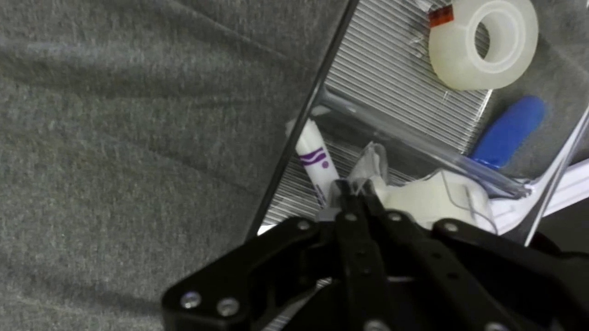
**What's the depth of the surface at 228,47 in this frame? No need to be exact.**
~0.18 metres

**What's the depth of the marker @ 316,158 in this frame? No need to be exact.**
~0.19 metres

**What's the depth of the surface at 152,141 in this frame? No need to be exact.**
~0.18 metres

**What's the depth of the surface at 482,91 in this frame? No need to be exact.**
~0.22 metres

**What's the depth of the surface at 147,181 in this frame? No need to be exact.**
~0.18 metres

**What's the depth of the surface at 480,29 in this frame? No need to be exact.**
~0.20 metres

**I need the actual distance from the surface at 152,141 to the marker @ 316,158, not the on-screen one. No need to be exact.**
~0.09 metres

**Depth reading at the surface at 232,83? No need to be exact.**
~0.18 metres

